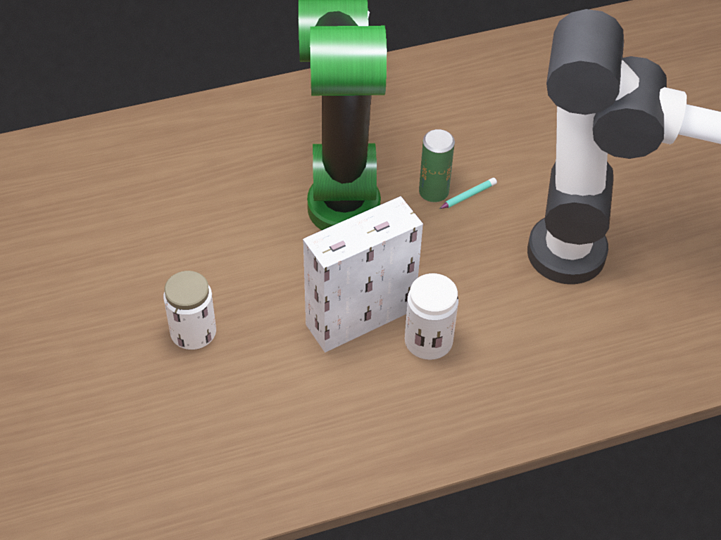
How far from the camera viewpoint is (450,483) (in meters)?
1.790

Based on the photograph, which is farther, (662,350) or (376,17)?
(376,17)

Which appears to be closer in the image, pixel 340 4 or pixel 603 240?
pixel 340 4

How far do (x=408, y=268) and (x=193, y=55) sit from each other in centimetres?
192.4

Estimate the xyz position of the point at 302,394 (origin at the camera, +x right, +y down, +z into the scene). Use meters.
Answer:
(-0.090, 0.191, 1.880)

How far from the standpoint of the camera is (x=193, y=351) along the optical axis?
1.924m

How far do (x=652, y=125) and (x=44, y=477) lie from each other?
1.012 m

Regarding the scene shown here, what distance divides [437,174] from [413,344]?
0.325 m

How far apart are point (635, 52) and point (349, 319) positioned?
0.885 m

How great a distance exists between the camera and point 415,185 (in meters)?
2.148

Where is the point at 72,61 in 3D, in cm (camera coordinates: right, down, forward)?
(-84.7, -61.3, 358.2)

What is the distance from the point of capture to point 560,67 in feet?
5.477

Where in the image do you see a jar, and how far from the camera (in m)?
[431, 316], 1.831 m

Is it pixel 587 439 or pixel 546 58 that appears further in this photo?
pixel 546 58

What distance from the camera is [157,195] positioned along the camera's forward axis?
2123 mm

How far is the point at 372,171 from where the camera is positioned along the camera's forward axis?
1990 millimetres

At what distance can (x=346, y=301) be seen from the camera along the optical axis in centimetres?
185.4

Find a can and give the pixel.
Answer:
(436, 165)

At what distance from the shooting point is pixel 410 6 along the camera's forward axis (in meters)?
3.760
